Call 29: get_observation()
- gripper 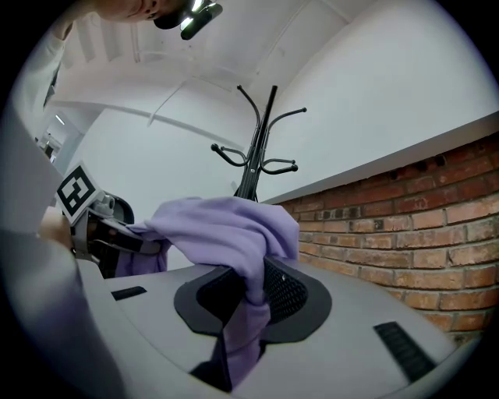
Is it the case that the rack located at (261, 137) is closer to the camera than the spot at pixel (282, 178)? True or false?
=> true
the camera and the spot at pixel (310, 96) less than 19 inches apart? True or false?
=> false
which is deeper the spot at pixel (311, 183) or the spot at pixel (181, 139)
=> the spot at pixel (181, 139)
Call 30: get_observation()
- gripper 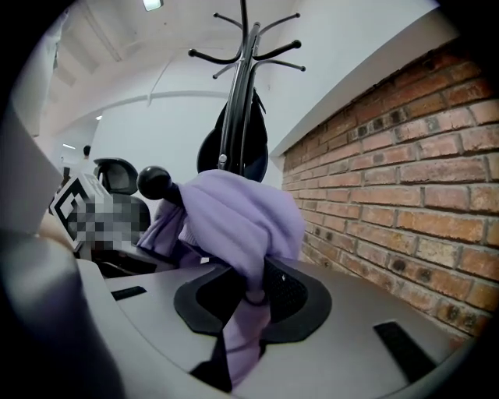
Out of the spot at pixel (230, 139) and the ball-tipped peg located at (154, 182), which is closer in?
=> the ball-tipped peg located at (154, 182)
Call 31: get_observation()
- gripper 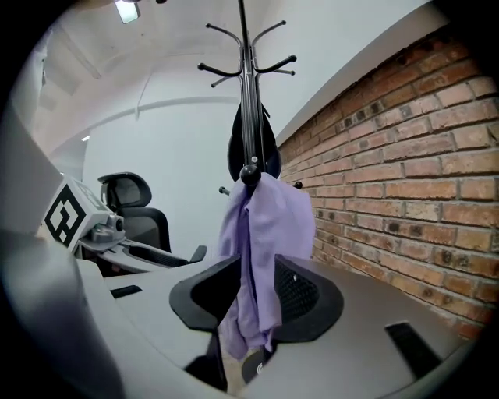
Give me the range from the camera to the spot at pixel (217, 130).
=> 43.1 inches
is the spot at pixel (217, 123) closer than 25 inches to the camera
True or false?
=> false
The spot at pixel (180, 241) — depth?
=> 39.8 inches
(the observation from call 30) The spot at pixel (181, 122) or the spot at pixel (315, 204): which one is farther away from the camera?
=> the spot at pixel (181, 122)
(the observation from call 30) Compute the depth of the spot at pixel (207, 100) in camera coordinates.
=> 40.1 inches
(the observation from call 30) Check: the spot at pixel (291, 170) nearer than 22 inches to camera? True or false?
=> false
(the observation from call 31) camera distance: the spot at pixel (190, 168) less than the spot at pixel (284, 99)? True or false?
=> false
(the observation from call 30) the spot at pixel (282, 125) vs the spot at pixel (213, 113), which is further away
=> the spot at pixel (213, 113)
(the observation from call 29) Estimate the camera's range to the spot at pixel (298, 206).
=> 28.4 inches
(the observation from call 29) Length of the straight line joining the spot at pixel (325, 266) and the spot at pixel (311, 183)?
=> 14.7 inches
